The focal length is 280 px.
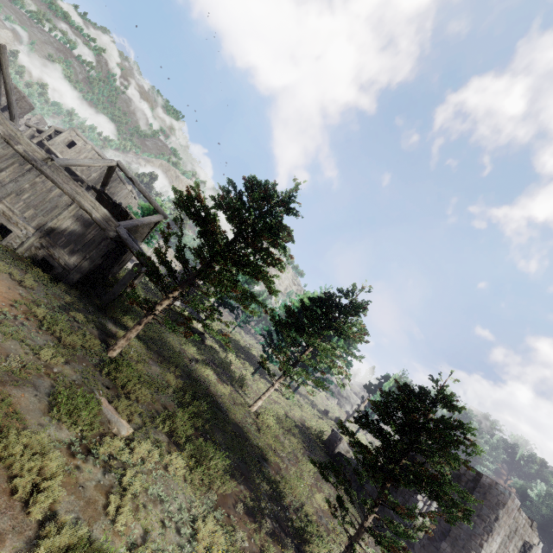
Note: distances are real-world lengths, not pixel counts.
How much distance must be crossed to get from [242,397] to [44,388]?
13670mm

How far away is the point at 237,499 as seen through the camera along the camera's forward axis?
9.35m

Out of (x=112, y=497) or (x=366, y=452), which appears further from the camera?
(x=366, y=452)

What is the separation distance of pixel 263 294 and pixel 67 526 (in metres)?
39.8

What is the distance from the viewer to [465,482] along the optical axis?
15414 mm

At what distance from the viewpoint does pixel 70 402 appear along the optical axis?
6.88 meters

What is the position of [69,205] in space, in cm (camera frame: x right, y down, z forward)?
(-1080, -372, 1443)

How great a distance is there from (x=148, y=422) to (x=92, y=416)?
7.31 feet

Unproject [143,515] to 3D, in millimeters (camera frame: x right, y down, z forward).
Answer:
(-3048, 5454, 6312)

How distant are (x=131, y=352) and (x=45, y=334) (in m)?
3.67

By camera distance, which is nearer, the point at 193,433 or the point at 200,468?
the point at 200,468

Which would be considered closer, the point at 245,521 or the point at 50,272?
the point at 245,521

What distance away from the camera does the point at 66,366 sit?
8453 millimetres

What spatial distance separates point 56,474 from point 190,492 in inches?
150

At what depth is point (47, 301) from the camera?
11.0 metres

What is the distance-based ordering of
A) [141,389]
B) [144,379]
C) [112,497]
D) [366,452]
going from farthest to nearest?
[144,379] > [141,389] > [366,452] > [112,497]

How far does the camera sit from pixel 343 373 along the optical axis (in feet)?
57.8

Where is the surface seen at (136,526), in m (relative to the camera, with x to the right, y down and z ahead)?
(-3.05, 5.47, 6.05)

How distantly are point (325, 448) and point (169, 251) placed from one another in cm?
3716

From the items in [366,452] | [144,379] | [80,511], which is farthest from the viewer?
[144,379]

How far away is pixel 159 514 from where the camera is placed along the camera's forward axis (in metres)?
6.59

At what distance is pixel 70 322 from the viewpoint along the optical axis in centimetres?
1110

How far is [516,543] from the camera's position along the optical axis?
15.3 metres
